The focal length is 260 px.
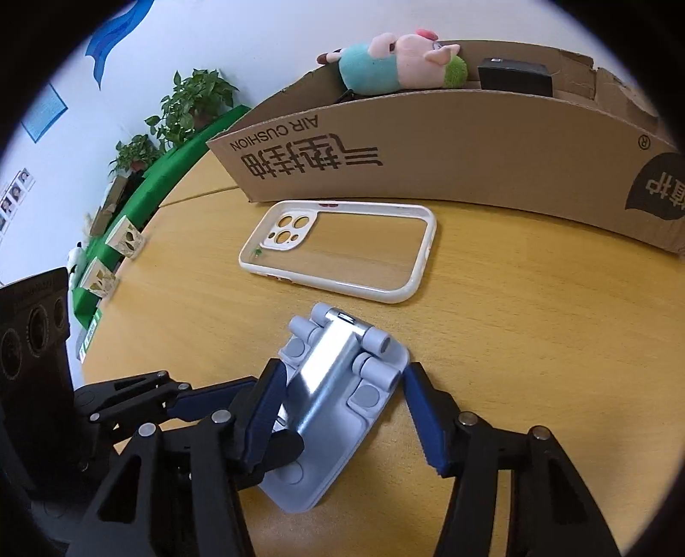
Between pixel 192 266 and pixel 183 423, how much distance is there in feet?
0.57

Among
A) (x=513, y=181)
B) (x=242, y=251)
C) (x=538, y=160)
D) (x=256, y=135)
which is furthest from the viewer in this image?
(x=242, y=251)

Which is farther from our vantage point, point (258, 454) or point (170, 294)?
point (170, 294)

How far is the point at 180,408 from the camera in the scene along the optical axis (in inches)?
4.49

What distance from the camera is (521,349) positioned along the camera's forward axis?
0.11m

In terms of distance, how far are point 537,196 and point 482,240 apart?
0.05m

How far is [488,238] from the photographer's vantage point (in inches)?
5.71

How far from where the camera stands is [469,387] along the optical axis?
11.0 centimetres

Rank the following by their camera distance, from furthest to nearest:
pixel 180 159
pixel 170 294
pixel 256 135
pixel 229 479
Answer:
1. pixel 180 159
2. pixel 170 294
3. pixel 256 135
4. pixel 229 479

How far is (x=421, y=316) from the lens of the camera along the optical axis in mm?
138

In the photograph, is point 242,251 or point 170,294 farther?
point 170,294

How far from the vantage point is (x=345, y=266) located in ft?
0.57

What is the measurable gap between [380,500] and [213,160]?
2.012ft

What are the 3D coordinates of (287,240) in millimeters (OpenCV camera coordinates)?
(-47, -47, 211)

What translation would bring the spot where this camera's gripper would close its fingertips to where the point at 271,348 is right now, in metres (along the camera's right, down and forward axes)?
(-0.048, -0.003, 0.035)

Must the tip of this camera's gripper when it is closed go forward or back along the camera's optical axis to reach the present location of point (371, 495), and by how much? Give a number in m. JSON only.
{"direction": "back", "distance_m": 0.031}

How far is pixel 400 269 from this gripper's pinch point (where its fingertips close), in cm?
6.8

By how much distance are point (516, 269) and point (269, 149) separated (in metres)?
0.20

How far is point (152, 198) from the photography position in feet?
2.47

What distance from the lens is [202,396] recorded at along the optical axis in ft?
0.40

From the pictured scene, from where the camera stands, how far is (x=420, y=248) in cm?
15.3

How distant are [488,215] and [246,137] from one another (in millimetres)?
191

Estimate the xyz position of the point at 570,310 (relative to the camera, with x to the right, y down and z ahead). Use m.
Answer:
(0.123, 0.007, 0.104)

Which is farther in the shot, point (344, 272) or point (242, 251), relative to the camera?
point (242, 251)

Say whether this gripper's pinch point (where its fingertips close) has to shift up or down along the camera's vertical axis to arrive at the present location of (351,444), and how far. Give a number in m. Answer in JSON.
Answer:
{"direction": "down", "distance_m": 0.030}

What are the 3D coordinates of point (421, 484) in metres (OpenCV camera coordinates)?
(0.035, 0.085, 0.094)

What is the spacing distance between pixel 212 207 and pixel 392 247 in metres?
0.28
